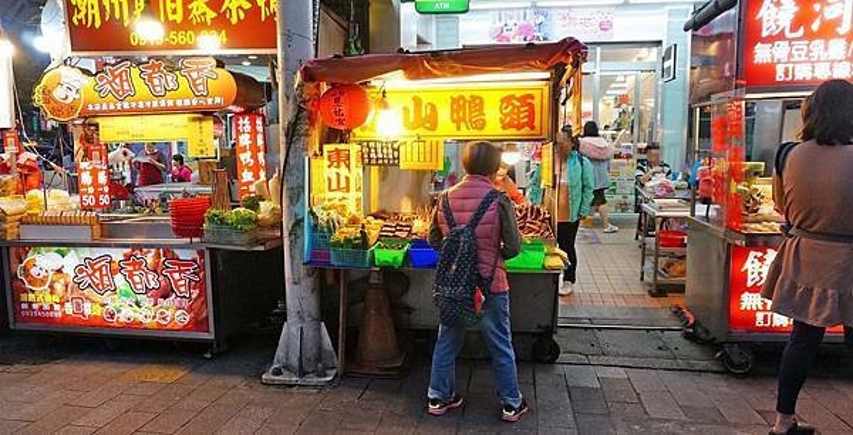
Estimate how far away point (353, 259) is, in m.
4.723
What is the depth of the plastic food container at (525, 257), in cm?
475.8
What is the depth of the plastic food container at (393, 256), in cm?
480.1
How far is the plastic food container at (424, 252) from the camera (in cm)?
478.5
